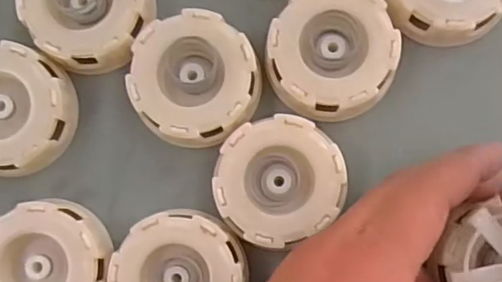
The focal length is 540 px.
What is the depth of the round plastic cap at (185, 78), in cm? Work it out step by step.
Opposite edges: (193, 8), (193, 148)
Real span ≈ 6.7 cm
Span in pixels = 148 − 8 = 140 px
Distance from the camera = focal length × real span ÷ span in pixels = 540 × 6.7 ÷ 140 = 25.8 cm
